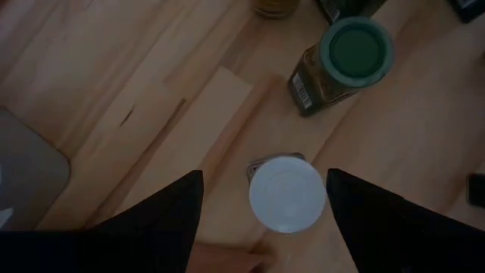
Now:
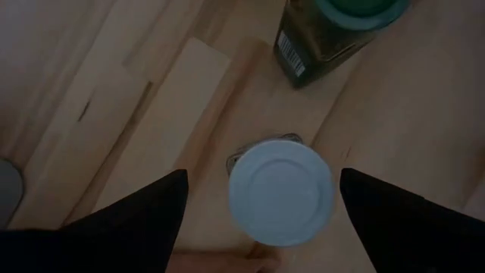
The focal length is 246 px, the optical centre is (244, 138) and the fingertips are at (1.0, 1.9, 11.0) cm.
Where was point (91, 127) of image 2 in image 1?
[130, 131]
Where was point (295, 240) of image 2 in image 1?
[296, 228]
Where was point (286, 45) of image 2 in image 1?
[299, 84]
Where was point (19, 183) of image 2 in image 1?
[66, 170]
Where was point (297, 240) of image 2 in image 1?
[297, 228]
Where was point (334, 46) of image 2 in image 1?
[335, 92]
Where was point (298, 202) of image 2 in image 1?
[300, 201]
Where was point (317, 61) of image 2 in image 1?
[321, 99]
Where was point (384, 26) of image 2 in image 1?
[368, 85]
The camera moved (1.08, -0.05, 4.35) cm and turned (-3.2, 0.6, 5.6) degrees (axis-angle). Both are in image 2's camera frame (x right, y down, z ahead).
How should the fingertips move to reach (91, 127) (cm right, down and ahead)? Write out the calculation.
Match in image 1: (130, 131)
Lens distortion: small
Without the rotation = (130, 131) rotated by (3.2, -0.6, -5.6) degrees = (126, 129)
Parallax in x = 126 - 91 = 35 px
Pixels from centre = 126 - 244 = -118 px
Depth = (focal length * move right - pixels from centre * move ahead) / parallax = (246 * 1.08 - (-118) * 4.35) / 35 = (265.68 - (-513.3)) / 35 = 778.98 / 35 = 22.3 cm
Right of the camera: about -14.0 cm
Down from the camera: about -1.1 cm
From the fingertips = (right, down, depth) - fingertips = (-14.0, -1.1, 22.3) - (1.0, 1.9, 11.0) = (-15.0, -3.0, 11.3) cm
Between the fingers? no
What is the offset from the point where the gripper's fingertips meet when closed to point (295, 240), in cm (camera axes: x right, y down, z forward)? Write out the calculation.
Match in image 1: (296, 228)
Lens distortion: small
Without the rotation = (296, 228) rotated by (3.2, -0.6, -5.6) degrees = (300, 207)
Parallax in y = 207 - 240 = -33 px
Pixels from centre = 207 - 138 = 69 px
Depth = (focal length * move down - pixels from centre * move ahead) / parallax = (246 * (-0.05) - 69 * 4.35) / (-33) = (-12.3 - 300.15) / (-33) = -312.45 / (-33) = 9.5 cm
Right of the camera = (x - centre x) * depth / focal length = (295 - 244) * 9.5 / 246 = 2.0 cm
Down from the camera = (y - centre y) * depth / focal length = (240 - 138) * 9.5 / 246 = 3.9 cm
From the fingertips = (right, down, depth) - fingertips = (2.0, 3.9, 9.5) - (1.0, 1.9, 11.0) = (1.0, 2.0, -1.5) cm
Between the fingers? maybe
